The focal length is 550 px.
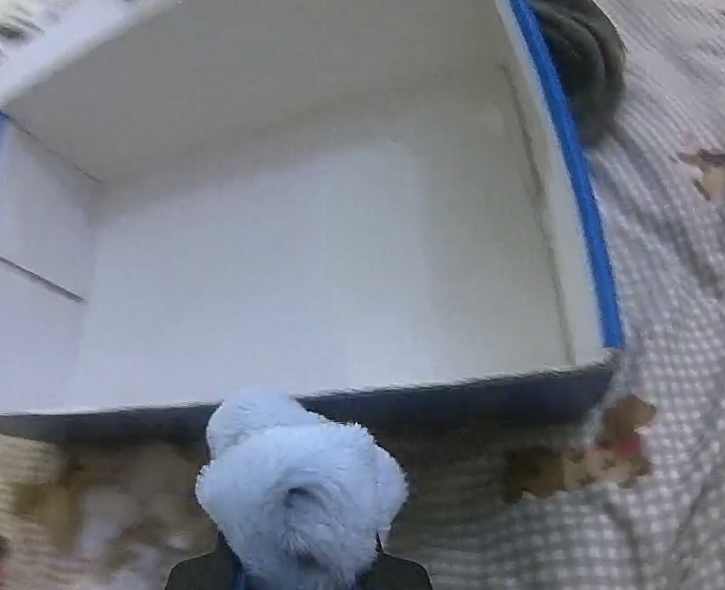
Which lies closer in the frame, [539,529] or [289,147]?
[539,529]

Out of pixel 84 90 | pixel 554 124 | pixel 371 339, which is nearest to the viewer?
pixel 554 124

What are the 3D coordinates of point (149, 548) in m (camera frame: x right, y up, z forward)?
(-0.112, -0.133, 0.254)

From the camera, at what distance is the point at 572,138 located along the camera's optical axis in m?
0.165

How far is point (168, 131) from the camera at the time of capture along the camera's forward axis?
1.213 feet

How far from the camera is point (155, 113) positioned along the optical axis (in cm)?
35.1

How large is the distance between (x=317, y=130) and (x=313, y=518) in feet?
1.003

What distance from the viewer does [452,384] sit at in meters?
0.148

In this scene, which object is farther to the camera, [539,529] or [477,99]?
[477,99]

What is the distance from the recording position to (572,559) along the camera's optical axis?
0.182 m

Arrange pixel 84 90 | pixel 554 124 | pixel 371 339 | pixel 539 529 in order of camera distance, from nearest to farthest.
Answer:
pixel 554 124 → pixel 539 529 → pixel 371 339 → pixel 84 90

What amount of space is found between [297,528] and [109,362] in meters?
0.302

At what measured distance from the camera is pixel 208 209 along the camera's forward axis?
0.363 m

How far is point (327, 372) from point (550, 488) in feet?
0.428

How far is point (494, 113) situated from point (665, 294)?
142mm

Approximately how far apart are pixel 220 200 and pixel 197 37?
0.114 meters

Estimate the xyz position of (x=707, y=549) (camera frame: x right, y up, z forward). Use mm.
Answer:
(138, -90, 167)

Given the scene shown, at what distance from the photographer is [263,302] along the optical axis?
31.9cm

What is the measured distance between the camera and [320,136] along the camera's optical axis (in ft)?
1.161

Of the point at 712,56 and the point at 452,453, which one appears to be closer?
the point at 452,453

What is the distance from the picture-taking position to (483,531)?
210 mm

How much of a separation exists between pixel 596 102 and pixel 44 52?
41.2 centimetres

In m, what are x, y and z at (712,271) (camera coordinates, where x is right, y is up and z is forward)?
(0.187, 0.019, 0.253)
